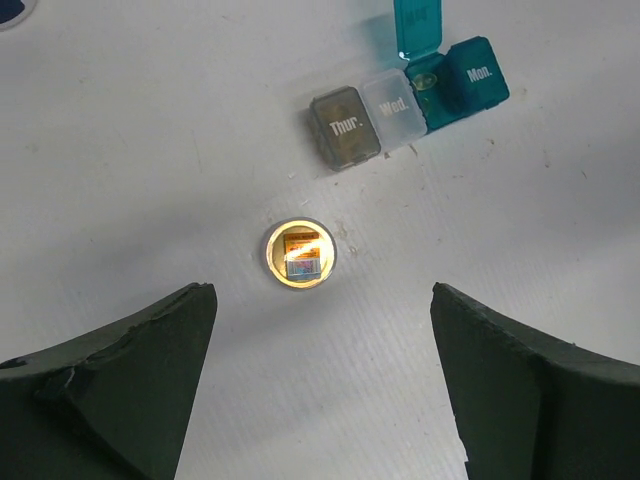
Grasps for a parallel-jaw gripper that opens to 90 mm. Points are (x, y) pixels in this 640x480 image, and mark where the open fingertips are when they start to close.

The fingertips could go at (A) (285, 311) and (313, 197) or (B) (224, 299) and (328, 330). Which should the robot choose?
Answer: A

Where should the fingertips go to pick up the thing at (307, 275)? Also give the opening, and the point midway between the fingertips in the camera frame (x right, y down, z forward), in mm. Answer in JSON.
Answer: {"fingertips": [[295, 306], [300, 201]], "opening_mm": 58, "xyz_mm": [-12, 6, 216]}

